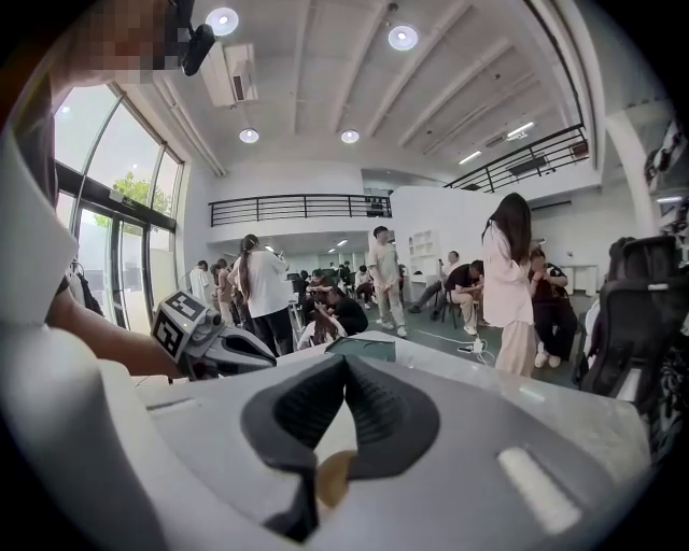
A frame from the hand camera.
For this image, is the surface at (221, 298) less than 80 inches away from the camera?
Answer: no
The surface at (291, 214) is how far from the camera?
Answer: Its depth is about 525.8 centimetres.
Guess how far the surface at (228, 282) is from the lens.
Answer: Around 361.2 centimetres.
